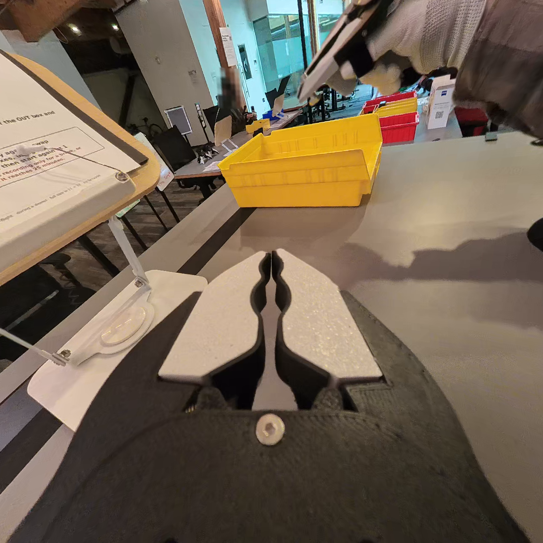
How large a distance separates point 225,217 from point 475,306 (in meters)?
0.457

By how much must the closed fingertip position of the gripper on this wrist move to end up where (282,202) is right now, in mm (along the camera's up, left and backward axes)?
(134, -22, -331)

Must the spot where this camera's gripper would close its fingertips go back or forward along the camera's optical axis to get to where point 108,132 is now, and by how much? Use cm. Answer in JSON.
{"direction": "forward", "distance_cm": 14.3}

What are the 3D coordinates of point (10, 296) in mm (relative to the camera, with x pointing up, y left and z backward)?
(-153, 1607, -1405)

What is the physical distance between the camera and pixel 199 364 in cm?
6.6

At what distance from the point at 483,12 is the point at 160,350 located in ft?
1.375

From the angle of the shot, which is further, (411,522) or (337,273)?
(337,273)

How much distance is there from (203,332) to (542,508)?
0.226 meters

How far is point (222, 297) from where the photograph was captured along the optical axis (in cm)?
9.1

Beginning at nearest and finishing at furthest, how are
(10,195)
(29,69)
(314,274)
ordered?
(314,274) < (10,195) < (29,69)

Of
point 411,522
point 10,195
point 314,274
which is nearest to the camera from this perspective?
point 411,522

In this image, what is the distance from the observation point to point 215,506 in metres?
0.039

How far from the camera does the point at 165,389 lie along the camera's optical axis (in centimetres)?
6.0

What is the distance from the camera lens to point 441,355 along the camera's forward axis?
0.678 feet

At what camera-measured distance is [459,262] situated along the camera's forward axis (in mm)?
278

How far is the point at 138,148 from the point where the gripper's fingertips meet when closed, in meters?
0.278

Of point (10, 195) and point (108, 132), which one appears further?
point (108, 132)

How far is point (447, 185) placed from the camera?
402mm

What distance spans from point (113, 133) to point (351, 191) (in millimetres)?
358

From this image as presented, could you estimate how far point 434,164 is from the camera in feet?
1.536

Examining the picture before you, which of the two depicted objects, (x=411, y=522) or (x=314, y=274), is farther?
(x=314, y=274)

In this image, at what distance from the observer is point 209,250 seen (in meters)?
0.432

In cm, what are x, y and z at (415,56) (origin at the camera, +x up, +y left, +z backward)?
(26.5, -17.7, -28.0)

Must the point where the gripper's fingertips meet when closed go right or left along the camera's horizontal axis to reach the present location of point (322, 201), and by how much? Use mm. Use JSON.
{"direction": "right", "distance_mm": 97}

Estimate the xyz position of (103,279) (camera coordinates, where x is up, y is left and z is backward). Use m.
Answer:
(-0.097, 1.950, -2.642)

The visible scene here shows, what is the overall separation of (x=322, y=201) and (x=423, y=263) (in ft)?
0.704

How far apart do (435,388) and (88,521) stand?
78mm
